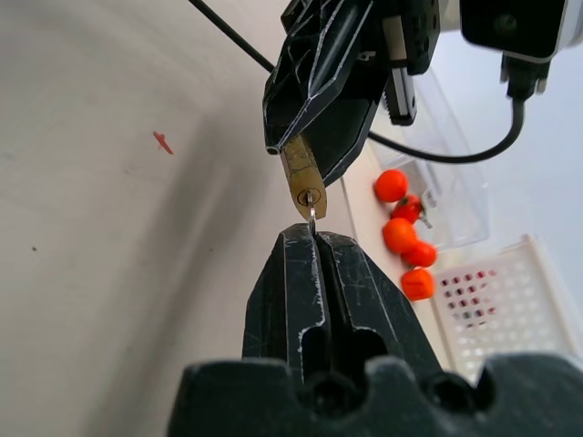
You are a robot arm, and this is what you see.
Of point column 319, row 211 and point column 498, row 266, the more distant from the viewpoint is point column 498, row 266.
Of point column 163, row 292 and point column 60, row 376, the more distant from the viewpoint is point column 163, row 292.
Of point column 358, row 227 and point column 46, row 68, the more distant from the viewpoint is point column 358, row 227.
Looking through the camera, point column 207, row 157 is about 22 cm away.
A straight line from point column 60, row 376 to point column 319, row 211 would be 11 cm long.
